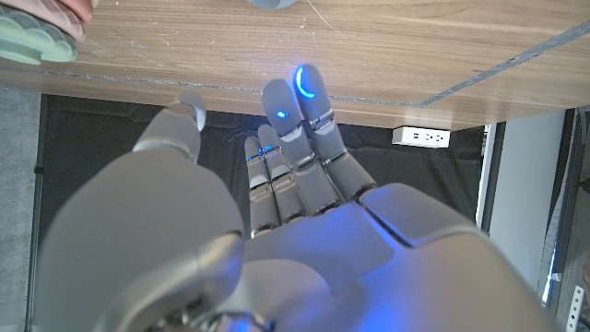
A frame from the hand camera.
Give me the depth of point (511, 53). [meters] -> About 0.219 m from the camera.
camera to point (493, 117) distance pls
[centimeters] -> Close to 43.9 cm.
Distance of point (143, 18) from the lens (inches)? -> Point (143, 18) sits about 9.2 in away.
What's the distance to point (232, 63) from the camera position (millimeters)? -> Roughly 321 mm.
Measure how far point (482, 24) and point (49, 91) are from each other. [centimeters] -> Roughly 111.6 cm.
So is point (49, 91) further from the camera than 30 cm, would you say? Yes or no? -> yes
